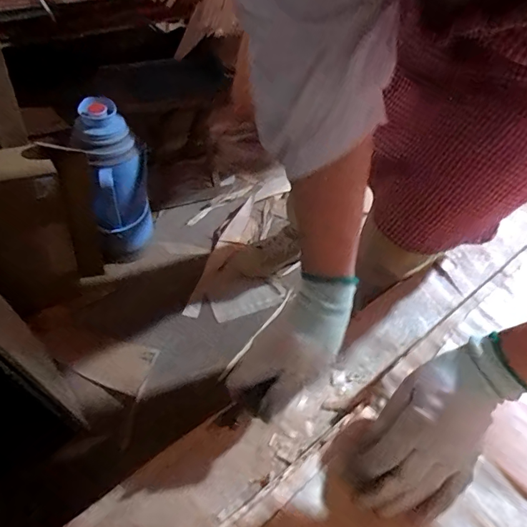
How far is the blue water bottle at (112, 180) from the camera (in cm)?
94.2
